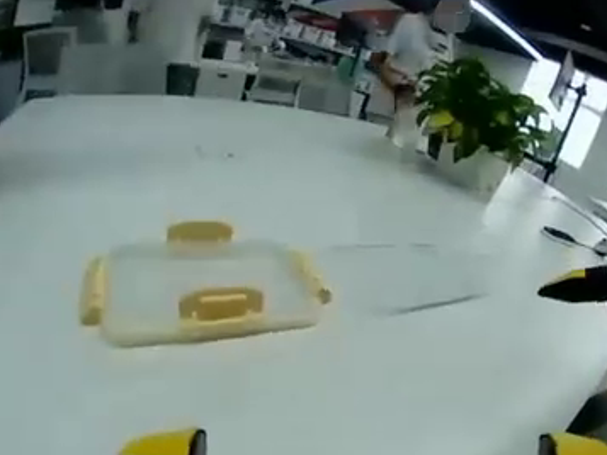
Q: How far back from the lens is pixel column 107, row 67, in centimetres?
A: 112.9 cm
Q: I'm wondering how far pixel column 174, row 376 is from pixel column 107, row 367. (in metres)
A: 0.047 m
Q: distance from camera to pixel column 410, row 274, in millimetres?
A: 386 mm
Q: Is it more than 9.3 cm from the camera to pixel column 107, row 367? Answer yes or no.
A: yes
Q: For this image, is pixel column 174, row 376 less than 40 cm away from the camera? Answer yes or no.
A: yes
